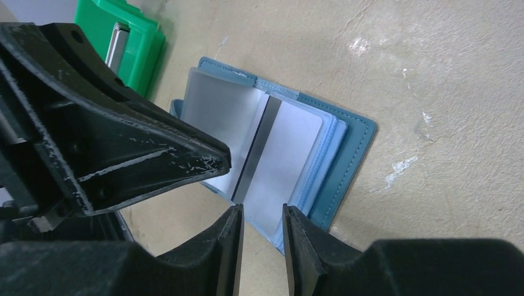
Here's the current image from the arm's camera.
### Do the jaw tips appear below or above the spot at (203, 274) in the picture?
Above.

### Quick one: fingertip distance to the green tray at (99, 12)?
Around 44 cm.

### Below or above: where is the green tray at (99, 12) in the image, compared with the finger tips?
Above.

